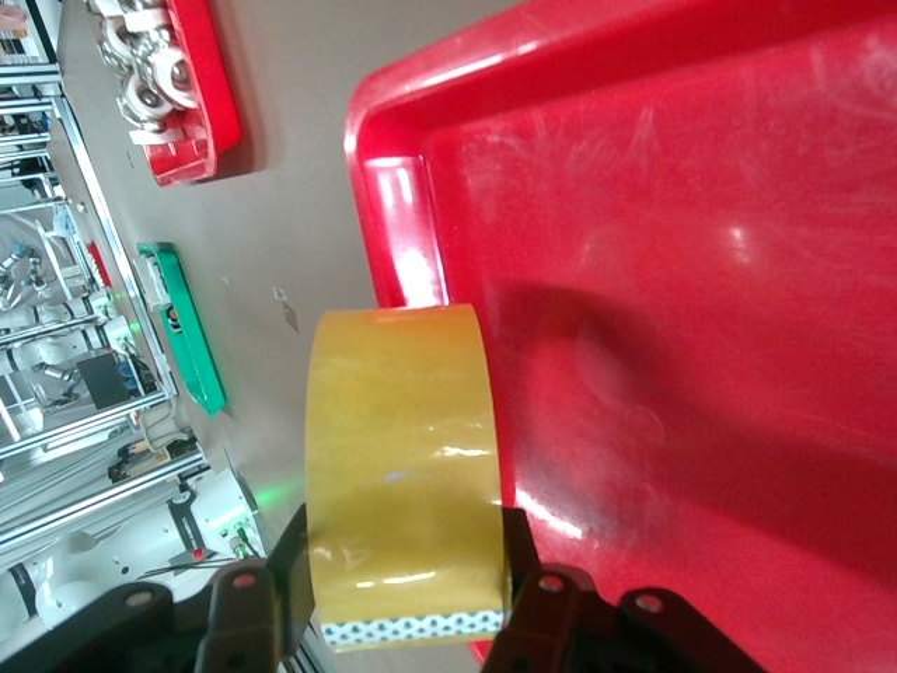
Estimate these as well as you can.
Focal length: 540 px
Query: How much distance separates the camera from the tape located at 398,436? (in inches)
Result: From the viewpoint of this photo, the tape located at 398,436 is 5.4in away.
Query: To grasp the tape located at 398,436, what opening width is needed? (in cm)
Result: The estimated width of the tape located at 398,436 is 4.8cm.
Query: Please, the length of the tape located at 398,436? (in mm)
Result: At full length, the tape located at 398,436 measures close to 93mm.
